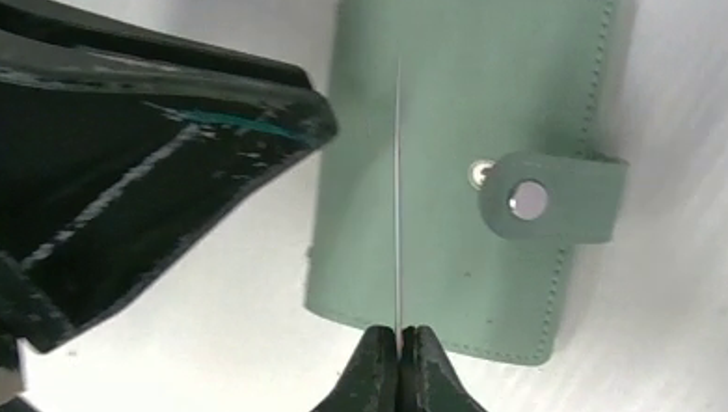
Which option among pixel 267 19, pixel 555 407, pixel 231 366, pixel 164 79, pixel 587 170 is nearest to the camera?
pixel 164 79

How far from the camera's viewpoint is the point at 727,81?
0.657ft

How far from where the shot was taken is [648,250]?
8.42 inches

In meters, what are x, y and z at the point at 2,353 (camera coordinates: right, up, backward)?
(-0.076, -0.031, -0.172)

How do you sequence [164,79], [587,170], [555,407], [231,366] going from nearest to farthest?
[164,79], [587,170], [555,407], [231,366]

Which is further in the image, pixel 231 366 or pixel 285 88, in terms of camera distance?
pixel 231 366

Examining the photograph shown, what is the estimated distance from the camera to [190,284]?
0.278 meters

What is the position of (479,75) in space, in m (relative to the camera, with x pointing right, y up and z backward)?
(0.031, 0.035, -0.217)

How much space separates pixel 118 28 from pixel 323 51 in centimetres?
7.2

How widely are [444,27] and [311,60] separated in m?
0.047

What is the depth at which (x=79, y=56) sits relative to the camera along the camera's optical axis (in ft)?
0.539

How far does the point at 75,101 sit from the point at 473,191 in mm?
105

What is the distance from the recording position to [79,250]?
0.182m

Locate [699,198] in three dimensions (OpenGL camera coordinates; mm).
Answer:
(88, 2, -207)

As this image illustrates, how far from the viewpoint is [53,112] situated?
16.6 cm

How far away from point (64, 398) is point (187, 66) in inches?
7.20

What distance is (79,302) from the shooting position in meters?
0.184

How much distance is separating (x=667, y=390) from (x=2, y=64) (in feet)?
0.593

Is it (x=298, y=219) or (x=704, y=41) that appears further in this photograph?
(x=298, y=219)

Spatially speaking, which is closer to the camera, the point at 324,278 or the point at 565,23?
the point at 565,23

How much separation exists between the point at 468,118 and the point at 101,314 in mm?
107

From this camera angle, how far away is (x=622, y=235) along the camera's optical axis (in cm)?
21.6

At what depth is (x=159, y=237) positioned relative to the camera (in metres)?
0.190
